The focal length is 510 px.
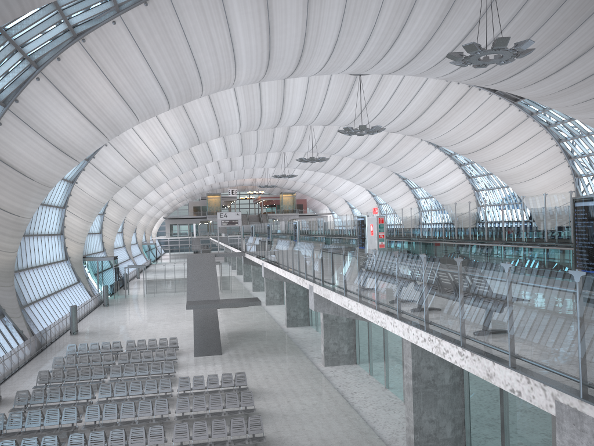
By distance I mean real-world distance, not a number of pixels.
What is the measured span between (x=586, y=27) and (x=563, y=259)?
80.6ft

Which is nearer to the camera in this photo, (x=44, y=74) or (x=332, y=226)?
(x=44, y=74)

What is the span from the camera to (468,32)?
98.1ft

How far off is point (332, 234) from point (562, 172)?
29.8m

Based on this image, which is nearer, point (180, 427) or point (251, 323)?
point (180, 427)

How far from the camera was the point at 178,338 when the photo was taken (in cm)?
3098

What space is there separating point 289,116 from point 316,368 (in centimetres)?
2999

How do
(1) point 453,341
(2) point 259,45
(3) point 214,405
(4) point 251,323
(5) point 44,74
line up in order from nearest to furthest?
(1) point 453,341 < (3) point 214,405 < (5) point 44,74 < (2) point 259,45 < (4) point 251,323

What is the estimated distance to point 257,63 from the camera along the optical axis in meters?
29.6

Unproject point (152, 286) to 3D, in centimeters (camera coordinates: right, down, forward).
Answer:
(-1435, 630, 5102)

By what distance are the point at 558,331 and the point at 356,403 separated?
51.3 feet

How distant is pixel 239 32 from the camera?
1043 inches

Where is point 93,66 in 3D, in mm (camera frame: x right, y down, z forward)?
(-9672, -7437, 24471)

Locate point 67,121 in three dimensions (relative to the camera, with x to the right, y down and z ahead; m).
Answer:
(-11.63, -5.13, 26.08)

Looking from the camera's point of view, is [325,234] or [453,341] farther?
[325,234]

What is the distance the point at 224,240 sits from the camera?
53593mm

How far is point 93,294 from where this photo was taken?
155 ft

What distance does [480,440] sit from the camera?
13924 millimetres

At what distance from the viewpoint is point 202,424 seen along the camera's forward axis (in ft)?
49.8

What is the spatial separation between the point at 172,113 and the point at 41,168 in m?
16.7

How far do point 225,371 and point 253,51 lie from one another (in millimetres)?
16888

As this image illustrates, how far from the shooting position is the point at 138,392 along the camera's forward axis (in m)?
19.1

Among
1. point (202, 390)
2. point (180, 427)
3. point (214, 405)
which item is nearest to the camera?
point (180, 427)
